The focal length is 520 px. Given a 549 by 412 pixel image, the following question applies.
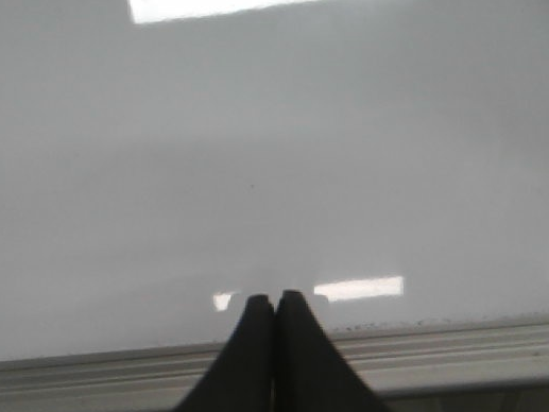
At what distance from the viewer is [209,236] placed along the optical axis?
221 millimetres

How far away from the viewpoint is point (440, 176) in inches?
8.87

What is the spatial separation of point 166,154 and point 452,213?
0.414ft

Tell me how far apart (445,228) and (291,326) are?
14.3cm

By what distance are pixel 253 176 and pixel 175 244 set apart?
0.143ft

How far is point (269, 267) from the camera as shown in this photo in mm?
218

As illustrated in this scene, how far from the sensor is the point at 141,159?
0.740 ft

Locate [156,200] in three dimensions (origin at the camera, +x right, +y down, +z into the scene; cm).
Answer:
(-5.1, -0.3, 22.4)

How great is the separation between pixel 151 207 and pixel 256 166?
0.159 ft

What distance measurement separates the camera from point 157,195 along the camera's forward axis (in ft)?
0.735

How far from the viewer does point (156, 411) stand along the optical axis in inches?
8.57

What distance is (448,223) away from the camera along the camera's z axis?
0.221m

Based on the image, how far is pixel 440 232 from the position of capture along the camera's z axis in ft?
0.725

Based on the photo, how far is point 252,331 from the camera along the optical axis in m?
0.095

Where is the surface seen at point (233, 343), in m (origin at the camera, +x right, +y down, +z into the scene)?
(-0.007, 0.024, 0.092)

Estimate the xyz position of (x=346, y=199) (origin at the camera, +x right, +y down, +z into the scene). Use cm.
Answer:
(3.1, -0.3, 22.4)
